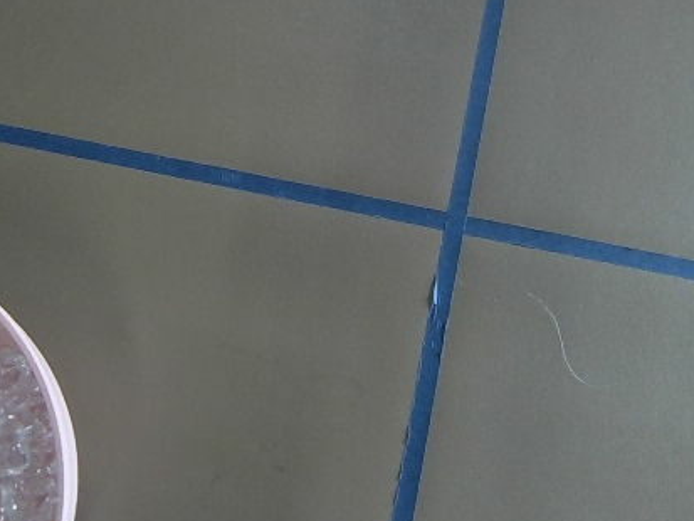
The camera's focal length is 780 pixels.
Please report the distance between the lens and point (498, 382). Somewhere near 396 millimetres.
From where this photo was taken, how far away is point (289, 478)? The camera is 385 millimetres from point (289, 478).
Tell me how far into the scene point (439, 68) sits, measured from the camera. That's 424 millimetres.
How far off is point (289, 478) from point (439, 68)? It comes to 230 millimetres.
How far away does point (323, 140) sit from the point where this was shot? Around 415 millimetres.
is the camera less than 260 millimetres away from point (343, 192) No.
